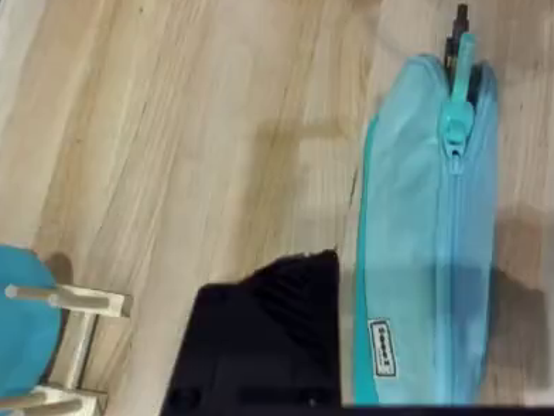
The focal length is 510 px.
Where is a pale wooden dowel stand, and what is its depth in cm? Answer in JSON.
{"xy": [64, 297], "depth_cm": 32.9}
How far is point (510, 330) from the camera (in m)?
0.349
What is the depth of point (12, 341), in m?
0.321
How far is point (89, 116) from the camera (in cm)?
39.9
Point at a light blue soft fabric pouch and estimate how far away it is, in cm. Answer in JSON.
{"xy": [427, 200], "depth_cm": 28.5}
